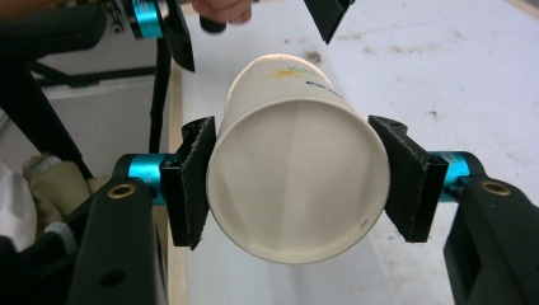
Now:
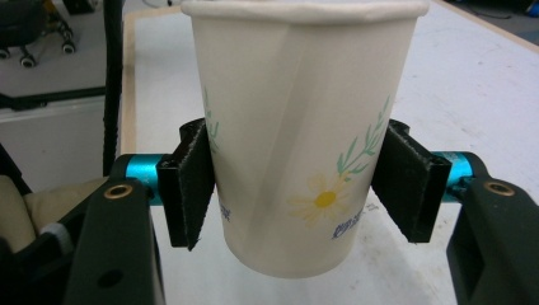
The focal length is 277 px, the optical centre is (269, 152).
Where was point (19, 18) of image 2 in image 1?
[85, 24]
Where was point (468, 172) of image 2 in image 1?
on the gripper
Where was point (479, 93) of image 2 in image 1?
[536, 114]
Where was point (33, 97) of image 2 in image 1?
[87, 75]
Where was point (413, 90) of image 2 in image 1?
[459, 108]
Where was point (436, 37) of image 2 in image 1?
[494, 43]
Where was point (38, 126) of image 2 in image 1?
[91, 103]
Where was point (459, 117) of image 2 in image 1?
[507, 142]
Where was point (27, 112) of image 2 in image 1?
[82, 89]
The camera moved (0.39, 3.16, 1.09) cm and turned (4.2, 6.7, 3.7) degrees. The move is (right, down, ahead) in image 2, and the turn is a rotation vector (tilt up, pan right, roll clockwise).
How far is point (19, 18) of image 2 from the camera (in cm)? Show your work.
Same point in image 1: (85, 24)
Lens distortion: small
With the camera's turn undone = (85, 24) rotated by (-4.2, -6.7, -3.7) degrees = (33, 51)
Parallax in y = 51 - 18 = 33 px
Pixels from centre = 51 - 152 = -101 px
Depth = (focal length · move down - pixels from centre · move ahead) / parallax = (277 · 3.16 - (-101) · 1.09) / 33 = (875.32 - (-110.09)) / 33 = 985.41 / 33 = 29.9 cm
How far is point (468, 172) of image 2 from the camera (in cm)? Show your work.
Same point in image 1: it moves with the camera, so can't triangulate
Depth ≈ 7.2 cm
